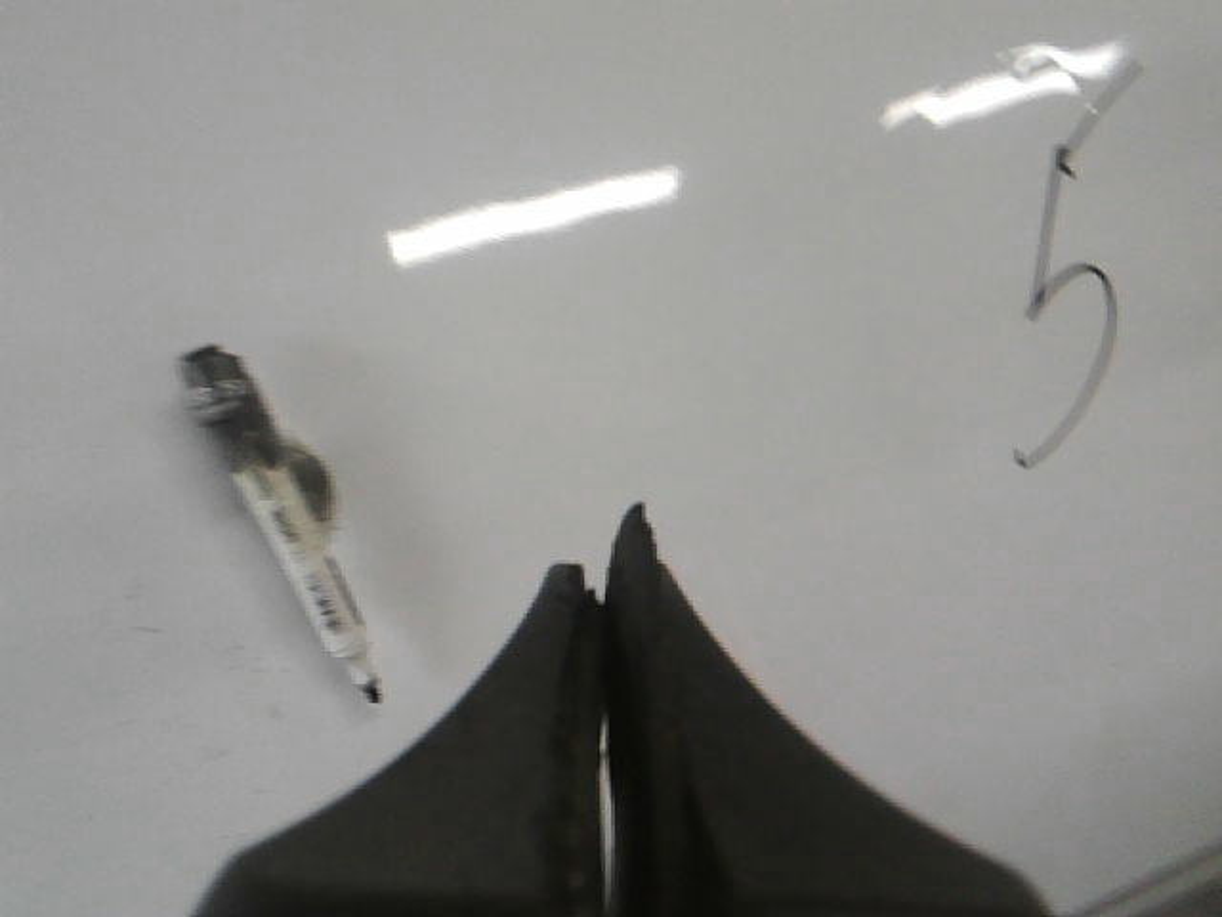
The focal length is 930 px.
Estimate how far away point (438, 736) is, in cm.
8.2
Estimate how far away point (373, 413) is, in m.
0.329
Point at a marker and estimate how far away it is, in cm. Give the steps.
Position in the image: (281, 478)
Opposite edges: (206, 348), (366, 632)
Apparent span = sqrt((366 - 206)**2 + (632 - 348)**2) = 326 px
Real span ~ 11.5 cm
Distance = focal length * real span / apparent span = 930 * 11.5 / 326 = 32.8 cm
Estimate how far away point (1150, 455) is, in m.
0.493
